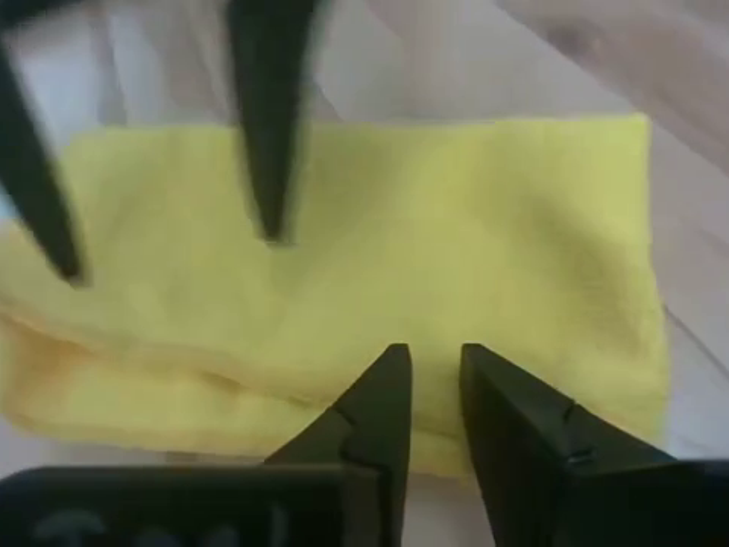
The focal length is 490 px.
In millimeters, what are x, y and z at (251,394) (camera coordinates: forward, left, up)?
(149, 34, -36)

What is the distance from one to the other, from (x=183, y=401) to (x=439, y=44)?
0.18 metres

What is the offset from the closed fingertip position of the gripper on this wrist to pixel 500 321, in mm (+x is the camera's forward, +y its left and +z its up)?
(35, -24, 5)

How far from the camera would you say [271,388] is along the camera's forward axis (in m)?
0.15

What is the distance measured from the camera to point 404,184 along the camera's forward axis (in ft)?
0.57

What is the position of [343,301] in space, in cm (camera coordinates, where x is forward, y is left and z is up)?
(16.1, 0.6, -0.9)

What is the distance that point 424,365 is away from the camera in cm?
14.0

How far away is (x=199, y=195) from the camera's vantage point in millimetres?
196

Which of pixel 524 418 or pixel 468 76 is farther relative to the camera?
pixel 468 76

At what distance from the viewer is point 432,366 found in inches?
5.47

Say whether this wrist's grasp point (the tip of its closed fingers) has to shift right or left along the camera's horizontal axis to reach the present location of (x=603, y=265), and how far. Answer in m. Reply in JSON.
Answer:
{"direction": "right", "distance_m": 0.054}

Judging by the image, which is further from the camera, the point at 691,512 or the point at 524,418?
the point at 524,418

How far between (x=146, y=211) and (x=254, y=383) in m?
0.09

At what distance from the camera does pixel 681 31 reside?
0.19 meters

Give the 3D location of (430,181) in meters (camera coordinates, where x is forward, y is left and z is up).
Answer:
(0.173, -0.024, 0.032)

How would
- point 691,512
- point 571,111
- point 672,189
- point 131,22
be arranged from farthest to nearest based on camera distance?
point 131,22 → point 571,111 → point 672,189 → point 691,512

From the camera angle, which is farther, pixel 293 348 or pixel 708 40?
pixel 708 40

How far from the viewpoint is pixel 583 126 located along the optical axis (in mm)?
169

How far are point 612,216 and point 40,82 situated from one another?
34.0cm

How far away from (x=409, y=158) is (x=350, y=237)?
3.7cm

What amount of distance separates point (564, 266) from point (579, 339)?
2.3 cm

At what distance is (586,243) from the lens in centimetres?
14.4

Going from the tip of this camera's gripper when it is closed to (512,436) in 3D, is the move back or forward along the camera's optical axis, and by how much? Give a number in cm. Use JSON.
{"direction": "back", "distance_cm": 3.7}

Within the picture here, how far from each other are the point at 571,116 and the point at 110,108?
23.7 centimetres

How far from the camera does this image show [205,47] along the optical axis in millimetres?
282

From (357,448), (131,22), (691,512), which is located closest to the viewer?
(691,512)

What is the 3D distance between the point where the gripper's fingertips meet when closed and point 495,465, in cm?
3.2
